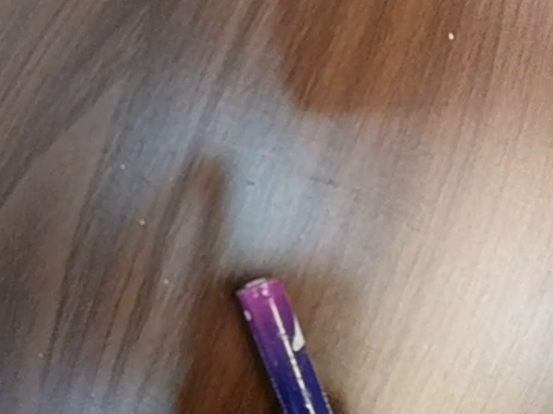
In this picture, how far from the camera is the point at (x=62, y=206)?
Answer:
107 millimeters
camera to the point at (x=236, y=351) distance pls
Answer:
104 millimeters
Along the viewing direction, how far away is the point at (x=537, y=273)?
Answer:
108 millimeters
Work out how far the point at (x=61, y=61) is from the camera's viewpoint.
Answer:
112 millimeters
Can you tell how far the point at (x=496, y=148) is from the camera?
Answer:
112 millimeters
what depth is the point at (x=62, y=152) at
Answer:
109 millimeters
How far would I have to move to get from the point at (x=496, y=148) to the point at (x=62, y=206) in a straight line?
Answer:
112 millimeters
What's the distance to the point at (x=522, y=241) from the camera position?
Answer:
109 millimeters
